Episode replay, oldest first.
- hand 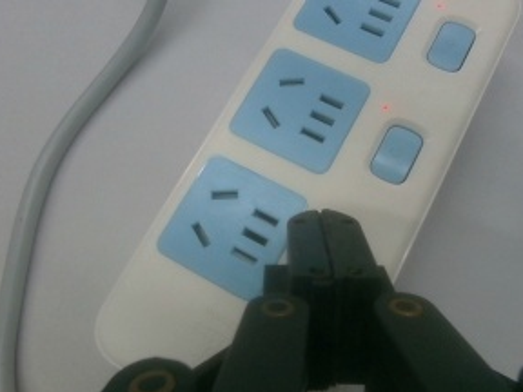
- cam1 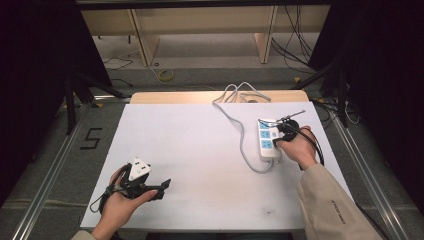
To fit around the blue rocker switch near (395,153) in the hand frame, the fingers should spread 1.1 cm.
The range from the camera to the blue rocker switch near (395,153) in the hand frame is 11.8 cm.
